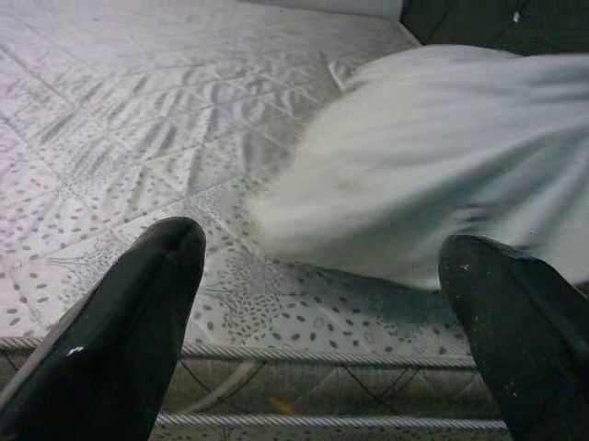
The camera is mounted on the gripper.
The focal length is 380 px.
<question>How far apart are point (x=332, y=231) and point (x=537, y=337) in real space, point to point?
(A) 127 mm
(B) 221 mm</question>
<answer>(B) 221 mm</answer>
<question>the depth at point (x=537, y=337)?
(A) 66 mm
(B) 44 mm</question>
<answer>(A) 66 mm</answer>
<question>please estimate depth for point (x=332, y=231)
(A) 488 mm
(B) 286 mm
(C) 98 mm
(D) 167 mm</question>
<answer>(B) 286 mm</answer>
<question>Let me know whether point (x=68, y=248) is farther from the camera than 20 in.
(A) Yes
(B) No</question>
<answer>(B) No</answer>
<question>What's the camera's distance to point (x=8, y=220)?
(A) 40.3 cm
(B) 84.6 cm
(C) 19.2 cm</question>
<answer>(A) 40.3 cm</answer>
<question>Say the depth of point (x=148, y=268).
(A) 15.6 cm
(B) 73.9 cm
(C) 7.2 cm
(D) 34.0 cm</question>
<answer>(C) 7.2 cm</answer>
